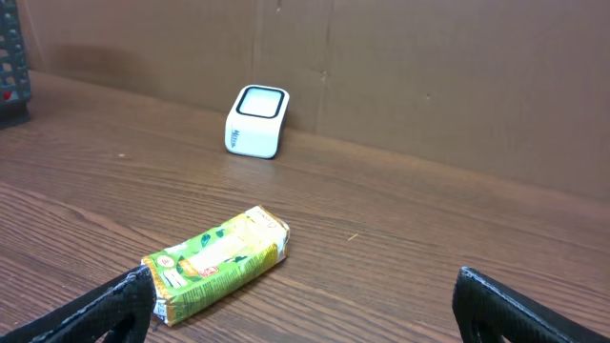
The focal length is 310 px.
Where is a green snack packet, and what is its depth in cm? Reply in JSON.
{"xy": [202, 268], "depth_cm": 26.7}
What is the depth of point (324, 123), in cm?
62.4
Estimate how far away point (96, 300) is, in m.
0.071
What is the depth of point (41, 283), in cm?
27.3
